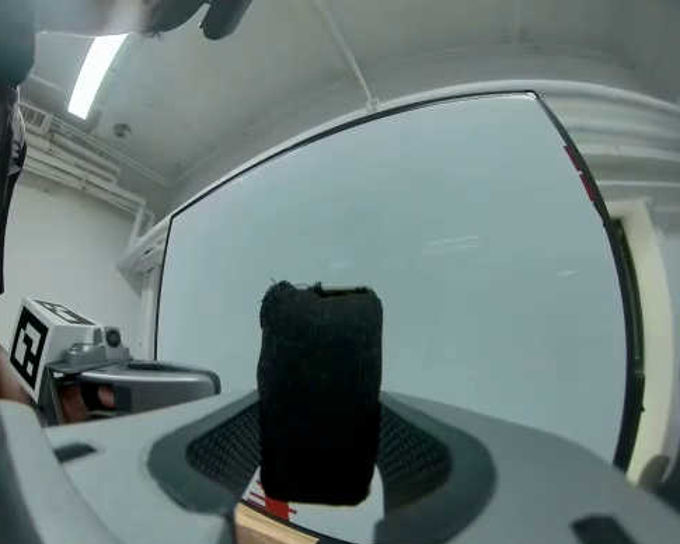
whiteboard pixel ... [445, 269]
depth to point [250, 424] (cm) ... 7.1
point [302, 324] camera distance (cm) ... 9.0
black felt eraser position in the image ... [320, 396]
